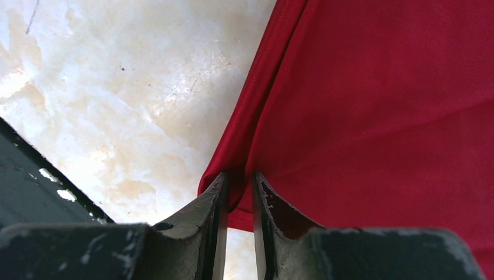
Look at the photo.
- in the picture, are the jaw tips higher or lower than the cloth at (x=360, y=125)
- lower
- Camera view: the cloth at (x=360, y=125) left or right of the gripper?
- right
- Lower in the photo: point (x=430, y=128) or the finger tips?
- the finger tips
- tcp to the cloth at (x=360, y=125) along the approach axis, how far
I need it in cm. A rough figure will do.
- about 2 centimetres
